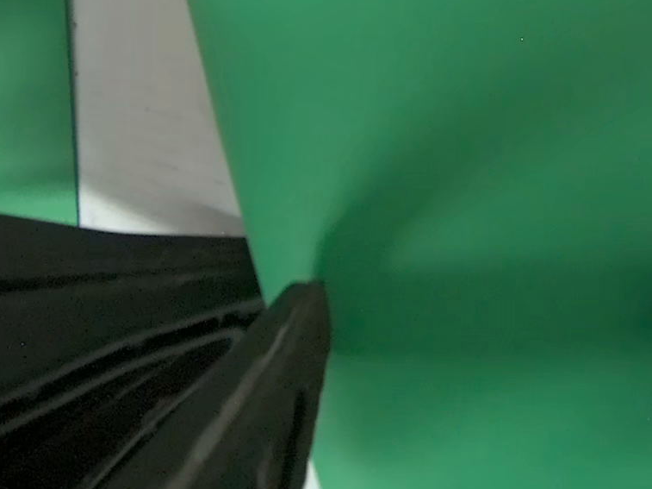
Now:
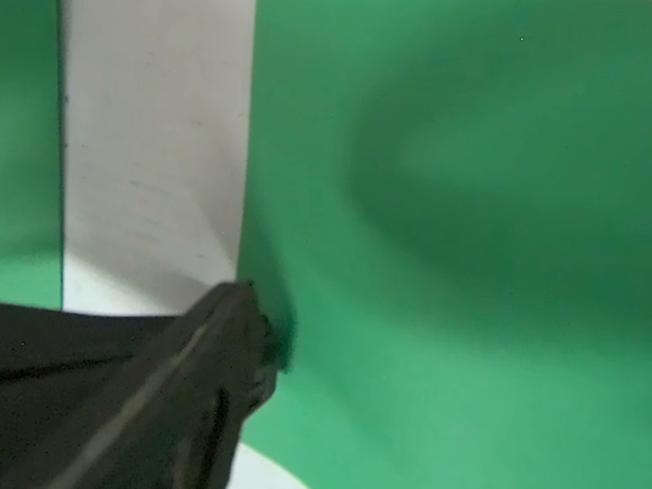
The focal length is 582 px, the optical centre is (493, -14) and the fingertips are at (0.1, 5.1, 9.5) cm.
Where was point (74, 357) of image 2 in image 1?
[84, 270]
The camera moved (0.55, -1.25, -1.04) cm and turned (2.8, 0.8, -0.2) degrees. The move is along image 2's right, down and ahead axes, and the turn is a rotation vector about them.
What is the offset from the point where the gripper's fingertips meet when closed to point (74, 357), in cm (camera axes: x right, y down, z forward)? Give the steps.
In image 1: (84, 270)
Lens distortion: small, but non-square pixels can throw off triangulation
Depth by eye ≈ 10.9 cm
Right of the camera ≈ -7.9 cm
Down from the camera ≈ 6.5 cm
From the fingertips = (right, down, depth) − fingertips = (-7.9, 6.5, 10.9) − (0.1, 5.1, 9.5) = (-8.0, 1.4, 1.4) cm
Would closing now pinch that exact spot? no
